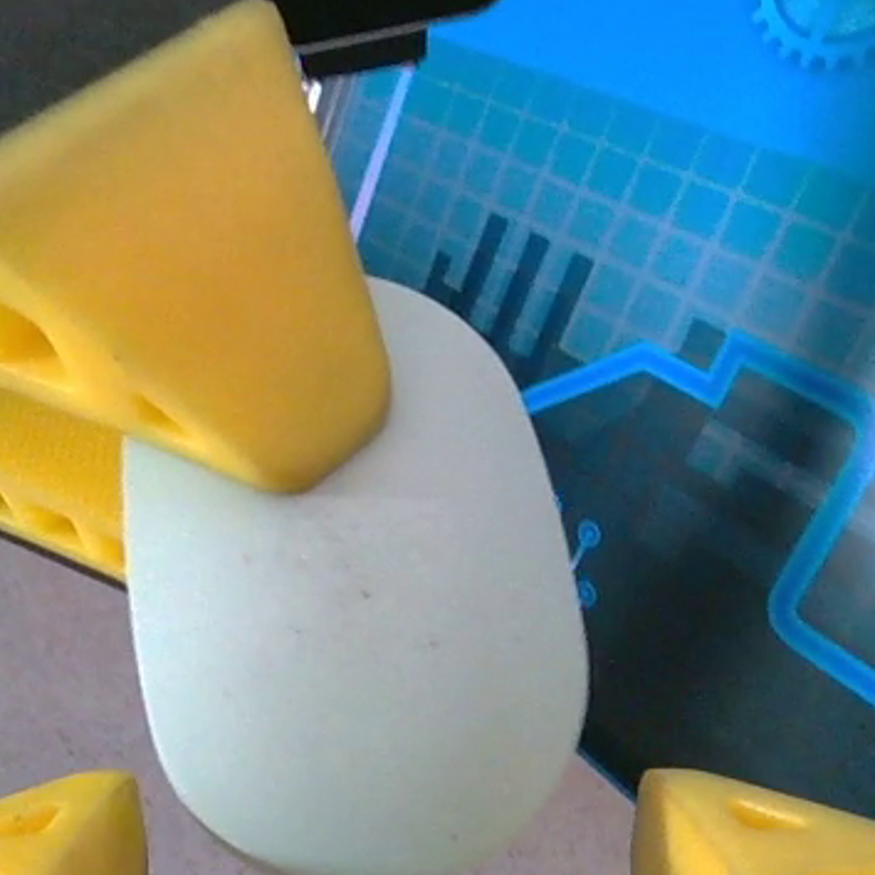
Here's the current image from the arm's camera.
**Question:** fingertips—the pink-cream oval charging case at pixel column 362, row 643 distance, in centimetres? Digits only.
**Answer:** 2.3

